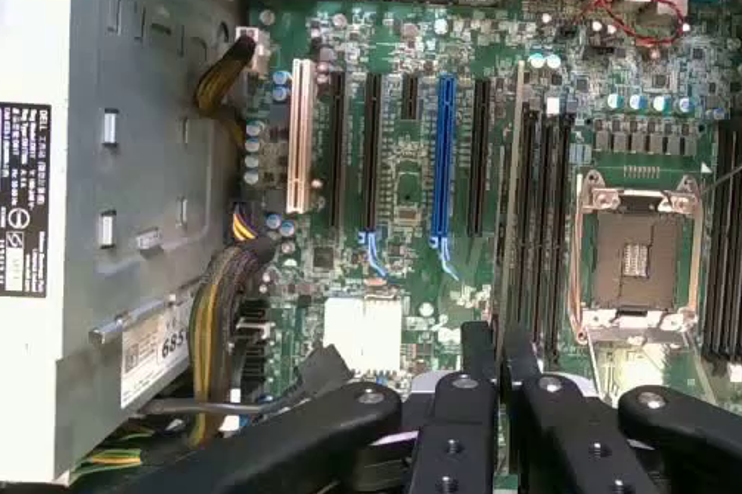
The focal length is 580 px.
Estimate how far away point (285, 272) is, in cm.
33.6
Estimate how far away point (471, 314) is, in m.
0.34
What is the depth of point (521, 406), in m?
0.11
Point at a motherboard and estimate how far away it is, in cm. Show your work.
Pixel: (455, 165)
Opposite edges: (241, 171), (713, 198)
Size in the image = sqrt((713 - 241)^2 + (198 - 171)^2) = 473 px
True size: about 27.2 cm
Depth = focal length * true size / size in the image = 580 * 27.2 / 473 = 33.4 cm
